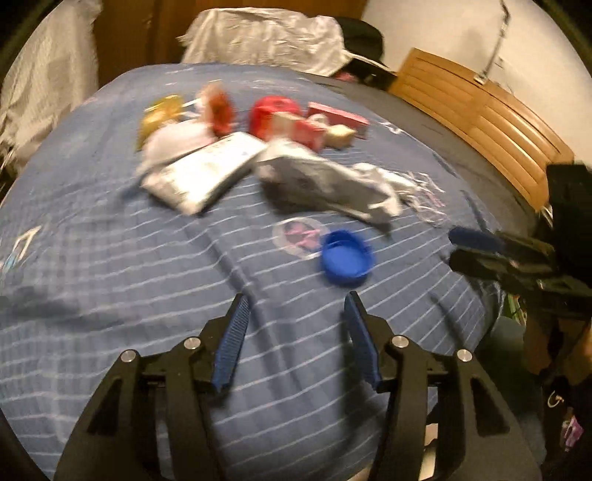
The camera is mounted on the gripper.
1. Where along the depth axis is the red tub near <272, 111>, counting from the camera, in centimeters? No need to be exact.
25 cm
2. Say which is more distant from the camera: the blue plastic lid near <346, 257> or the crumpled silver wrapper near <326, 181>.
The crumpled silver wrapper
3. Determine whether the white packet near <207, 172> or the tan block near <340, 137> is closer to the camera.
The white packet
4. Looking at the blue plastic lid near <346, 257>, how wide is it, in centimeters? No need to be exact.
4 cm
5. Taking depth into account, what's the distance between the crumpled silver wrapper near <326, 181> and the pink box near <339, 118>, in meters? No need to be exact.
0.28 m
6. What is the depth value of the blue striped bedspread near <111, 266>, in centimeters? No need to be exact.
11 cm
